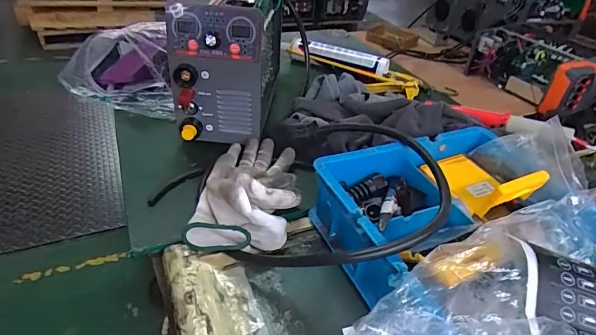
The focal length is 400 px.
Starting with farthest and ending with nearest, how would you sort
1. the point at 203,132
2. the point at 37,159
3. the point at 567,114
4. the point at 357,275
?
1. the point at 37,159
2. the point at 567,114
3. the point at 203,132
4. the point at 357,275

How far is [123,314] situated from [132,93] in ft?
2.61

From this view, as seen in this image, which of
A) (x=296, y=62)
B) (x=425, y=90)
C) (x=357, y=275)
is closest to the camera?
(x=357, y=275)

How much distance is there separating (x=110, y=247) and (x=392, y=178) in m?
1.19

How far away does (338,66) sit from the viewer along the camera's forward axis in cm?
87.7

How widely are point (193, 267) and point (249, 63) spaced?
10.74 inches

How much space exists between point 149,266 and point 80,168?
790mm

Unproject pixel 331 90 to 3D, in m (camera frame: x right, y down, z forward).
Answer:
(0.058, -0.135, 0.692)

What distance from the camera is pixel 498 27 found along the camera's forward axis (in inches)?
66.15

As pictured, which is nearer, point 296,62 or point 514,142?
point 514,142

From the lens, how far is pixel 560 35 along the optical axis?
188.7cm

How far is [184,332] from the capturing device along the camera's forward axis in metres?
0.37

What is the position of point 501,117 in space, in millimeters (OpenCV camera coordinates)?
(357, -89, 697)

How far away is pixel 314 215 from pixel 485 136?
27.4cm

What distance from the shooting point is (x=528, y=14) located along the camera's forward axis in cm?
182.4

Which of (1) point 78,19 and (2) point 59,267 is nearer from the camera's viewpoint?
(2) point 59,267

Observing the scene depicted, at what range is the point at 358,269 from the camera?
16.34 inches

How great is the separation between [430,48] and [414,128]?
1725 millimetres

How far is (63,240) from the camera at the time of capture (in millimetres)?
1377

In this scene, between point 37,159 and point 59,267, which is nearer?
point 59,267

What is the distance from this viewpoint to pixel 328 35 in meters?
1.09

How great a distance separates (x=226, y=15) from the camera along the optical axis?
49.9 centimetres

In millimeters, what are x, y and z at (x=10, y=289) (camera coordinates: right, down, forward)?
(-906, 386, 1245)
